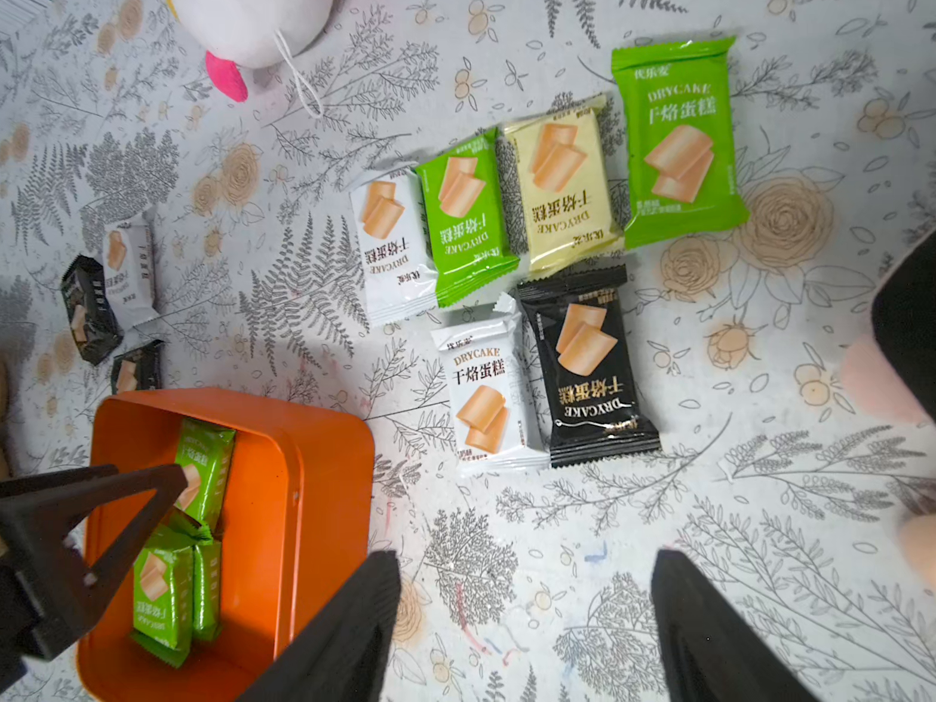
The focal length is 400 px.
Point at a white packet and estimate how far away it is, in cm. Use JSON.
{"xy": [477, 347], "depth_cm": 21.3}
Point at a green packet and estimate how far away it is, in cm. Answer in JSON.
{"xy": [672, 78], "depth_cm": 18.0}
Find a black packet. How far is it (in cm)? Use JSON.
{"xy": [600, 426], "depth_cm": 19.0}
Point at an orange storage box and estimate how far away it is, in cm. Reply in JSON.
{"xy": [298, 496], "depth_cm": 20.6}
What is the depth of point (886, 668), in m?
0.161
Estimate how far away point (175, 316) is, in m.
0.333
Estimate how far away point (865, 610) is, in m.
0.164
